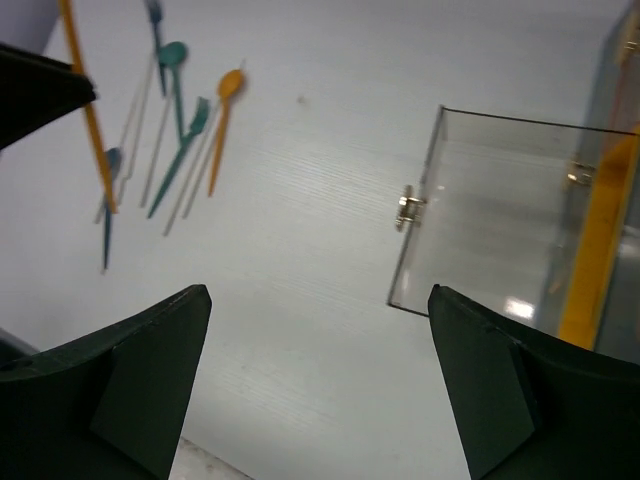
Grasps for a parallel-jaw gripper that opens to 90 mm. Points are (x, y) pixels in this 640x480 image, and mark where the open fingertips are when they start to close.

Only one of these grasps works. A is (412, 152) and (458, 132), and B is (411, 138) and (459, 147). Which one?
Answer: B

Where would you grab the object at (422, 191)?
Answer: [[415, 127], [481, 153]]

